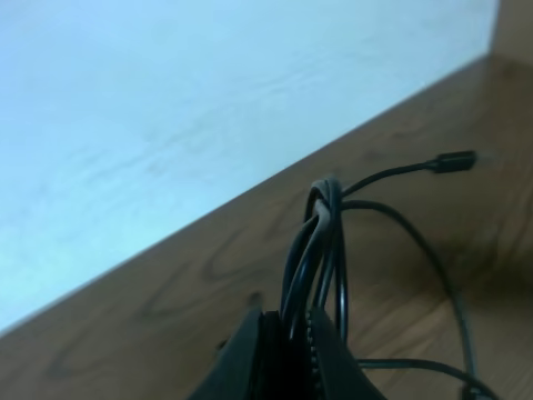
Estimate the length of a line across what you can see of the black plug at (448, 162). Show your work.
Real size ≈ 7.6 cm
Edges: (428, 165), (476, 159)
Apparent size = √((476 - 428)² + (165 - 159)²) = 48 px
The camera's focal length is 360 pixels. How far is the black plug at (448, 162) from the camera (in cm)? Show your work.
Depth = focal length · real size / apparent size = 360 · 7.6 / 48 = 57.0 cm
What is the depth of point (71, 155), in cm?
41.1
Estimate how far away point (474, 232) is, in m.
0.473
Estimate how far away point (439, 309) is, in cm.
40.5
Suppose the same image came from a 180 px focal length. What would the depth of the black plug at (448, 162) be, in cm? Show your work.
Depth = focal length · real size / apparent size = 180 · 7.6 / 48 = 28.5 cm
